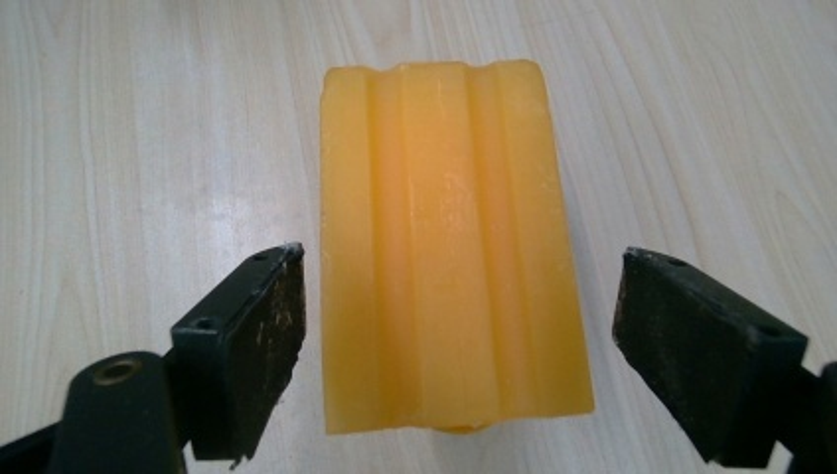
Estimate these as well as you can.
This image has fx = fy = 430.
Would you mind estimating how wide the yellow toy is?
[1] 30.4 cm [2] 7.1 cm [3] 14.7 cm
2
Guess the length of the yellow toy.
[1] 21.5 cm [2] 86.1 cm [3] 10.8 cm [4] 43.1 cm
3
Give me the depth of the yellow toy.
[1] 12.0 cm [2] 3.6 cm [3] 6.6 cm
1
